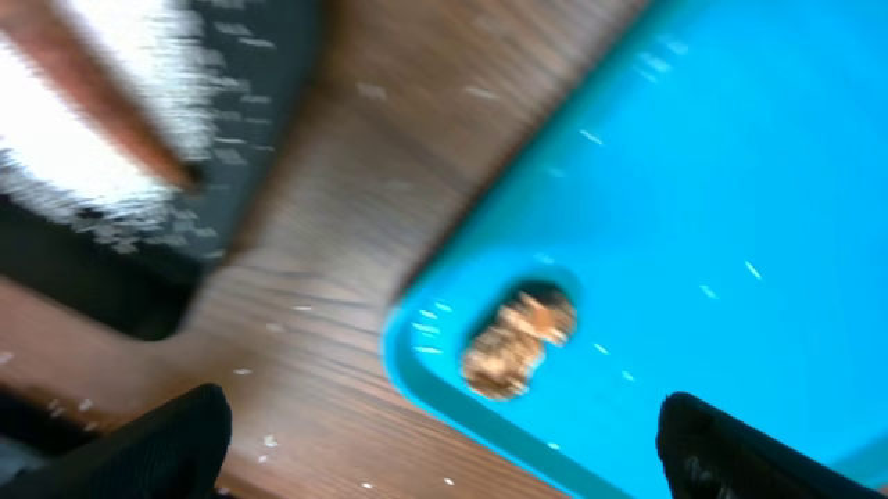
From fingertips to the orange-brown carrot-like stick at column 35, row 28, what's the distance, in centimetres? ~22.7cm
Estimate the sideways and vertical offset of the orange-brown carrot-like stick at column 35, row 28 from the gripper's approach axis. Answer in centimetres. left by 16.8cm, up by 7.3cm
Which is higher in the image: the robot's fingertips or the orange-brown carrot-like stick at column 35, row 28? the orange-brown carrot-like stick at column 35, row 28
